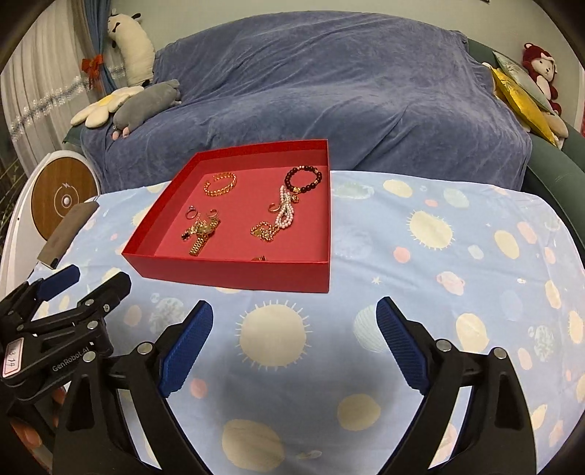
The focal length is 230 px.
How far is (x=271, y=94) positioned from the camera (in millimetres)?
797

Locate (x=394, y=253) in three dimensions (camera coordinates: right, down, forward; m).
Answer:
(0.112, 0.018, 0.230)

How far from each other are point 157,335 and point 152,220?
157 mm

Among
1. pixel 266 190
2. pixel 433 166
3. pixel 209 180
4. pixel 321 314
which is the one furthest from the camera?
pixel 433 166

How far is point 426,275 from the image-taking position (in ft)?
0.676

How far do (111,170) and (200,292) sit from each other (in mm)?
1123

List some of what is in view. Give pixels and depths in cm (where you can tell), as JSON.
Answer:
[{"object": "planet-print cloth", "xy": [421, 278], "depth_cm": 20.5}, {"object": "gold chain", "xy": [264, 230]}]

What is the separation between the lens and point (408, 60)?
0.762m

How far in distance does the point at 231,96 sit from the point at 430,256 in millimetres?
1071

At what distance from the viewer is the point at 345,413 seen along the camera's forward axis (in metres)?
0.133

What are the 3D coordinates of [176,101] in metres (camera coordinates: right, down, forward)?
(-0.675, -0.788, 1.008)

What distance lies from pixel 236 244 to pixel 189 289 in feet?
0.259

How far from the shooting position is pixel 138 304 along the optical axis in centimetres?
21.6

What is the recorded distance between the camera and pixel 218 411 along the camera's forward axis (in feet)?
0.456

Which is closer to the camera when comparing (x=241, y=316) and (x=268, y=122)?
(x=241, y=316)

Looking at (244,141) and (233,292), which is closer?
(233,292)

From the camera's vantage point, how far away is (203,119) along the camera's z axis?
29.31 inches

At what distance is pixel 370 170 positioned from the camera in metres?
0.719
